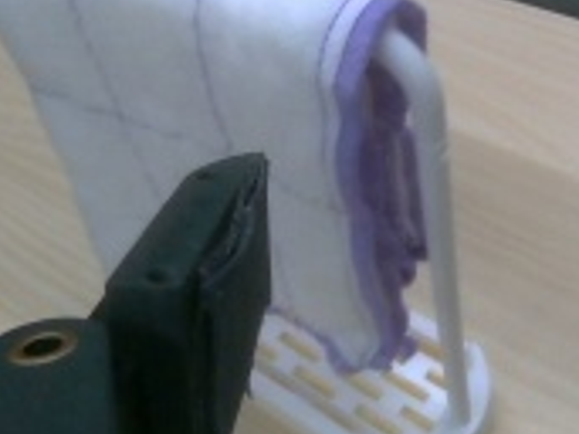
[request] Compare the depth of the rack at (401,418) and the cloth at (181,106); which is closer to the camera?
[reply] the cloth
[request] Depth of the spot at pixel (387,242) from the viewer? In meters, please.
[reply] 0.200 meters
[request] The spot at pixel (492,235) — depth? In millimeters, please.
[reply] 343 millimeters
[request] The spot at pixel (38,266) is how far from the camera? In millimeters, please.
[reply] 395 millimeters
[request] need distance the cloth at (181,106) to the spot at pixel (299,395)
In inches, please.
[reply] 5.8 inches
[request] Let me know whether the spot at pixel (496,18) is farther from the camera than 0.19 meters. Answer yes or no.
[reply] yes
